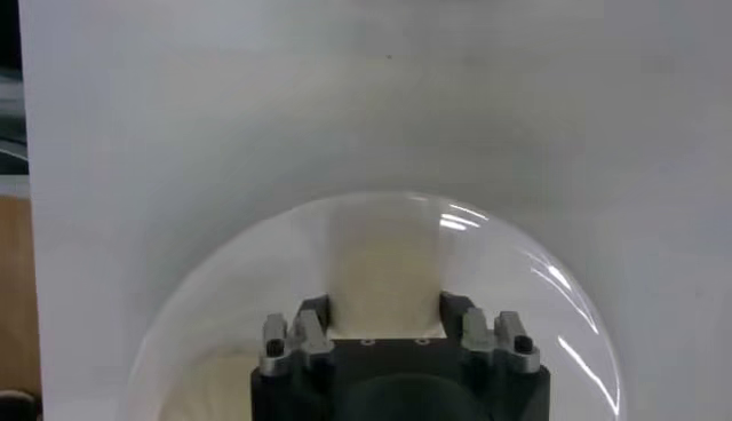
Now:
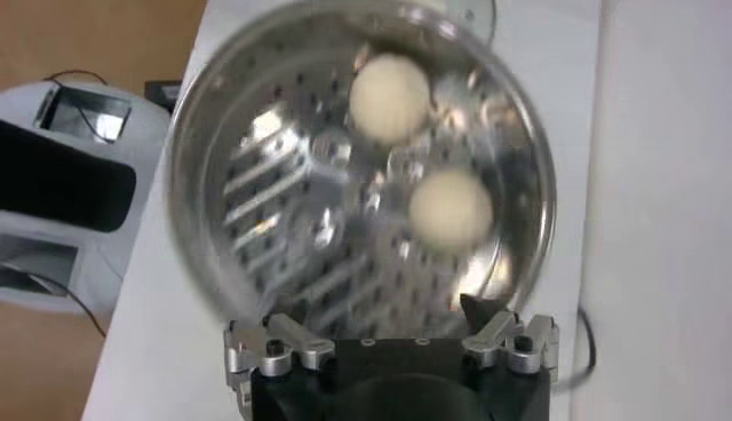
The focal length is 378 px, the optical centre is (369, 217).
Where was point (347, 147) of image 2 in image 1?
out of view
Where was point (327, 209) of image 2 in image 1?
out of view
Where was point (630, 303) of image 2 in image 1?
out of view
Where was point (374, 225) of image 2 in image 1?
out of view
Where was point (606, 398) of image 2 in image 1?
out of view
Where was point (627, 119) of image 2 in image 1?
out of view
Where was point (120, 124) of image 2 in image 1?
out of view
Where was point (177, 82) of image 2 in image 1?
out of view
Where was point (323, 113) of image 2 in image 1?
out of view
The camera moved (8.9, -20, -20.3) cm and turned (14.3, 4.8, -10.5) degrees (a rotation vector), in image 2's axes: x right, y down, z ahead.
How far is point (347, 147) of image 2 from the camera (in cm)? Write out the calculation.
Same point in image 1: out of view, so can't triangulate
Estimated depth ≈ 34.9 cm
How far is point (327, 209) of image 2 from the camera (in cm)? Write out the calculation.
Same point in image 1: out of view, so can't triangulate
Estimated depth ≈ 33.7 cm
